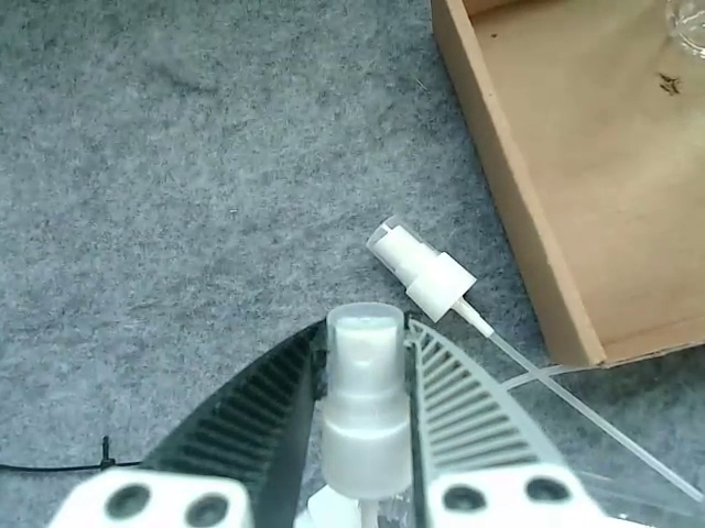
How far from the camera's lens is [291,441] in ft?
0.33

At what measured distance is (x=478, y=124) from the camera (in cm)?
18.6

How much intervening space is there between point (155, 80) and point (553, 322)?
0.20 meters

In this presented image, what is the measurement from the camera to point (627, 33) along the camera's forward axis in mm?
205

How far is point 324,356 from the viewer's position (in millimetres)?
127

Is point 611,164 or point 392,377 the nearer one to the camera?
point 392,377

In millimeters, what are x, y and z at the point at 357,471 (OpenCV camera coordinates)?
(1, 52, 125)

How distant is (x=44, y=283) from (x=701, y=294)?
0.27 meters

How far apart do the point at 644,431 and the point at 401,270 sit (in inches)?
4.23

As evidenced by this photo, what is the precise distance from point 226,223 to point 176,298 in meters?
0.04

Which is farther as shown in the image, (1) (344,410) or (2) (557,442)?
(2) (557,442)

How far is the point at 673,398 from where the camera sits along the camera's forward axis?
0.18m

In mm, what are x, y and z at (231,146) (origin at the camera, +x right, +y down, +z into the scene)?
(-53, -51, 219)

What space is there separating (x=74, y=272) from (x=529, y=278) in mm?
190

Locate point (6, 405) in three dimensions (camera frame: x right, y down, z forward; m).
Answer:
(-0.148, 0.061, 0.213)

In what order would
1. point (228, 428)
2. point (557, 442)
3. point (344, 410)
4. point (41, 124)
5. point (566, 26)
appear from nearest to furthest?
1. point (228, 428)
2. point (344, 410)
3. point (557, 442)
4. point (566, 26)
5. point (41, 124)

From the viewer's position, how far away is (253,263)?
0.687 feet

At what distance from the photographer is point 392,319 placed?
13.1cm

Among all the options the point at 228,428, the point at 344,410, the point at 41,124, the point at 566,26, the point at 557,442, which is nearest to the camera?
the point at 228,428

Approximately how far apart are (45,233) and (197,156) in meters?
0.08

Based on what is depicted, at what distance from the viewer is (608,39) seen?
0.673ft

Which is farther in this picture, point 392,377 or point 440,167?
point 440,167

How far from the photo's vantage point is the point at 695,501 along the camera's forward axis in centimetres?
17.8
